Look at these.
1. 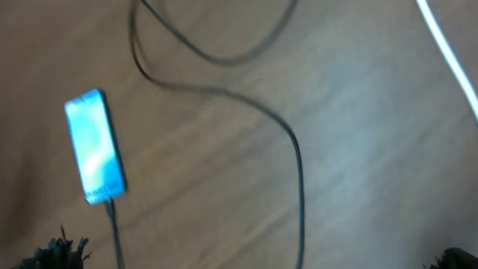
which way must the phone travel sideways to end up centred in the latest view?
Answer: right
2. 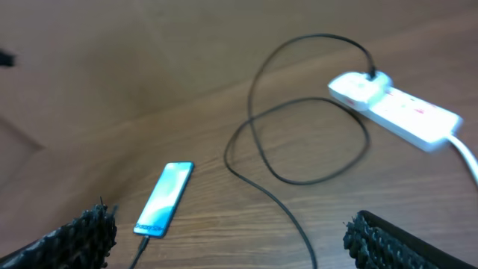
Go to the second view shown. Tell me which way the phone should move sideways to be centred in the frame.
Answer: right
